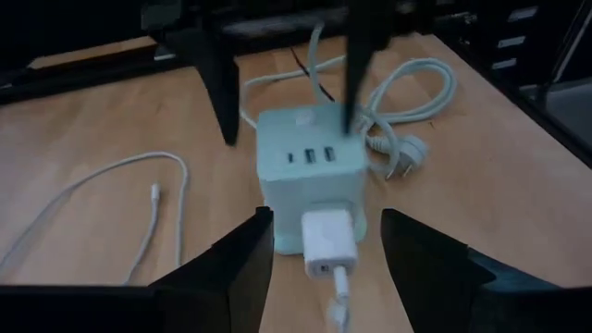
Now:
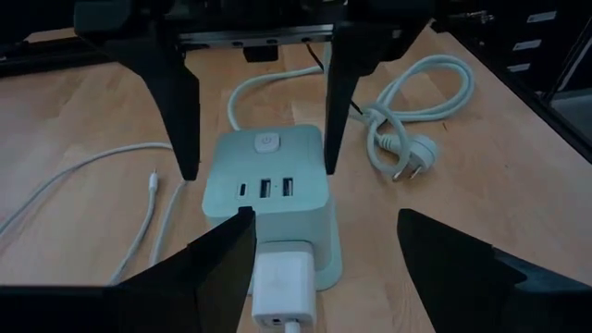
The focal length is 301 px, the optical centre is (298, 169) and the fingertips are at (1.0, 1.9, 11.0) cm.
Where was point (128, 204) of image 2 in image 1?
[132, 216]
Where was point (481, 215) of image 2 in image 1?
[468, 209]
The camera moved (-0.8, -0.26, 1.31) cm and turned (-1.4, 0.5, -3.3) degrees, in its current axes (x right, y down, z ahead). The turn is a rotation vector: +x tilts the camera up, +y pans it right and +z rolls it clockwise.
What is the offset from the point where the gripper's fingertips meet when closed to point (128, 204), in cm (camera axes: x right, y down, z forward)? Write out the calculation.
In image 1: (132, 216)
Lens distortion: small
Without the rotation = (132, 216) rotated by (1.4, -0.5, 3.3) degrees = (127, 199)
Shift in y = 199 - 204 = -5 px, too small to triangulate
Estimated depth ≈ 27.7 cm
Right of the camera ≈ -15.8 cm
Down from the camera ≈ 3.3 cm
From the fingertips = (right, down, depth) - fingertips = (-15.8, 3.3, 27.7) - (1.0, 1.9, 11.0) = (-16.8, 1.4, 16.7) cm
Would the fingertips close on that exact spot? no
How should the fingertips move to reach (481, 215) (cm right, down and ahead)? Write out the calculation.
In image 1: (468, 209)
Lens distortion: small
Without the rotation = (468, 209) rotated by (1.4, -0.5, 3.3) degrees = (462, 211)
Shift in x = 462 - 481 = -19 px
Pixels from centre = 462 - 298 = 164 px
Depth = (focal length × move right - pixels from centre × move ahead) / shift = (301 × (-0.8) - 164 × 1.31) / (-19) = (-240.8 - 214.84) / (-19) = -455.64 / (-19) = 24.0 cm
Right of the camera ≈ 14.8 cm
Down from the camera ≈ 3.7 cm
From the fingertips = (right, down, depth) - fingertips = (14.8, 3.7, 24.0) - (1.0, 1.9, 11.0) = (13.8, 1.8, 13.0) cm
Would the fingertips close on that exact spot? no
